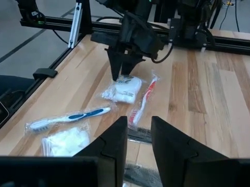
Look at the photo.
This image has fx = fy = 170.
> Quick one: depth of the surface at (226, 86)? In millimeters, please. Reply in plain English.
The scene depth at the surface at (226, 86) is 431 mm.
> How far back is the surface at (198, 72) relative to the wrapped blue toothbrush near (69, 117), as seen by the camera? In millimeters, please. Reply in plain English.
The surface at (198, 72) is farther from the camera than the wrapped blue toothbrush near (69, 117) by 129 mm.
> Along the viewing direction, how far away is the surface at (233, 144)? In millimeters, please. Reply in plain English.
The scene depth at the surface at (233, 144) is 315 mm.
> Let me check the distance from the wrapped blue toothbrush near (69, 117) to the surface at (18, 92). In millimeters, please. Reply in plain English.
The wrapped blue toothbrush near (69, 117) and the surface at (18, 92) sit about 143 mm from each other.
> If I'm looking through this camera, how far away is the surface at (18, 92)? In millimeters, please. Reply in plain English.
The surface at (18, 92) is at a depth of 379 mm.
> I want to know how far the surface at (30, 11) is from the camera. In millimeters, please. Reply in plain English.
The depth of the surface at (30, 11) is 628 mm.
